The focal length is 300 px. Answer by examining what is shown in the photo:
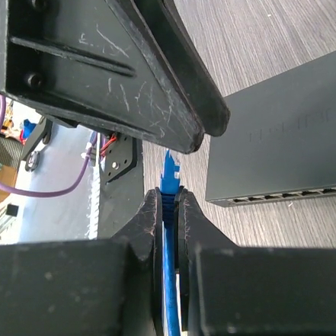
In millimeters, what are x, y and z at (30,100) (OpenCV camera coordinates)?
(-56, -27, 122)

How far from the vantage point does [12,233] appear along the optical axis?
75.9 centimetres

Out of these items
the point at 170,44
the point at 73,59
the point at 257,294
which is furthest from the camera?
the point at 170,44

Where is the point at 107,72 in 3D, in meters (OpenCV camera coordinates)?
(-0.024, -0.038, 0.118)

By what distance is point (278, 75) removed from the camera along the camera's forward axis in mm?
236

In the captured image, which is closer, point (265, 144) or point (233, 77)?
point (265, 144)

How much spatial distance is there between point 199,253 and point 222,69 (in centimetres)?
32.1

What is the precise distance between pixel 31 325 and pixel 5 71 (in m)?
0.114

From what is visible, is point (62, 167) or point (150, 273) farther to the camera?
point (62, 167)

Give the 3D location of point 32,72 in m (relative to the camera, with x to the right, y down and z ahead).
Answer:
(-0.057, -0.040, 0.127)

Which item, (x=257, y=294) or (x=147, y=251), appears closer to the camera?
(x=257, y=294)

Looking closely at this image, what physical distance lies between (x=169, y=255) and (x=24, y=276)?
0.315ft

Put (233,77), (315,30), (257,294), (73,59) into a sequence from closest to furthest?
(257,294), (73,59), (315,30), (233,77)

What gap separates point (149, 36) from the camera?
0.359 feet

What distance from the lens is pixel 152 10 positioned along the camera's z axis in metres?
0.141

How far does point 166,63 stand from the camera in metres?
0.111

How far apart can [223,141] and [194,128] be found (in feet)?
0.502

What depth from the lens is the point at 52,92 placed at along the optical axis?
13.0 centimetres

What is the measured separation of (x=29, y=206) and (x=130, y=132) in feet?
2.243

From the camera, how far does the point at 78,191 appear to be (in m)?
0.526

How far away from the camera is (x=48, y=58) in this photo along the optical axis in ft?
0.413

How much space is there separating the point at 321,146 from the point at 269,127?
0.151 ft

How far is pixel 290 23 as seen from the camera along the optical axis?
0.906 feet
